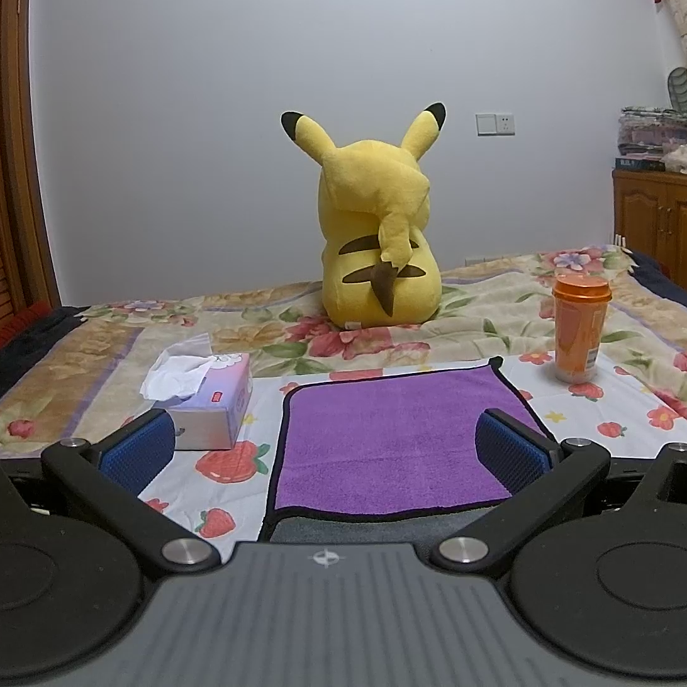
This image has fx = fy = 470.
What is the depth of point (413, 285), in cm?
84.7
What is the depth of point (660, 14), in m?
1.482
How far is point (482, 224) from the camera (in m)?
1.857
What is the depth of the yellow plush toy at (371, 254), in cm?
88.7
